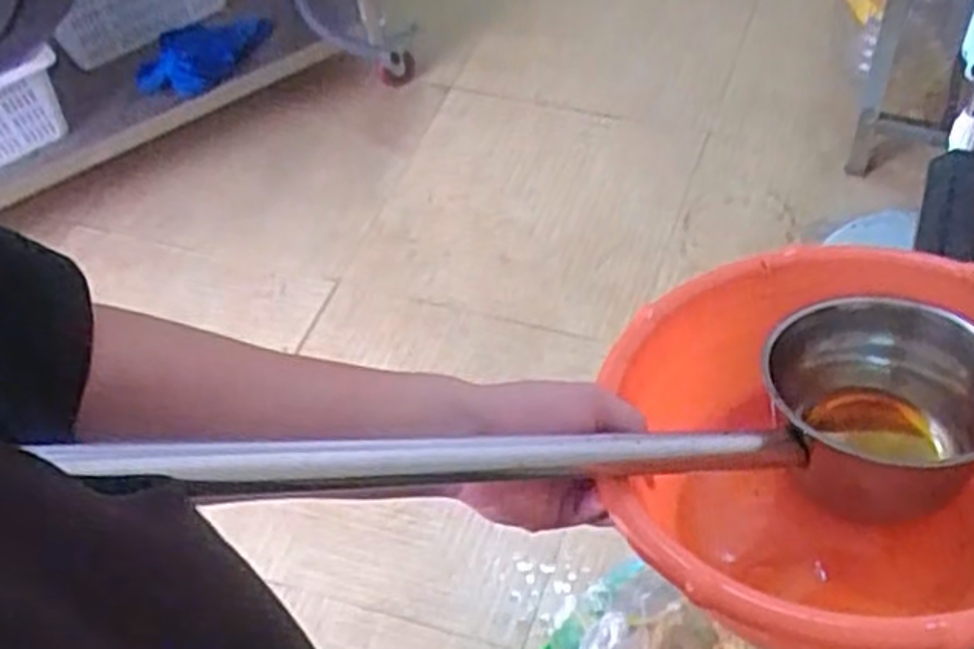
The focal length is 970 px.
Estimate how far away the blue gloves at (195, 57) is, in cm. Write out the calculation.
Edges: (135, 76), (271, 33)
Real size ≈ 20.8 cm
Apparent size = √((271 - 135)² + (76 - 33)²) = 143 px
Depth = focal length · real size / apparent size = 970 · 20.8 / 143 = 141.1 cm
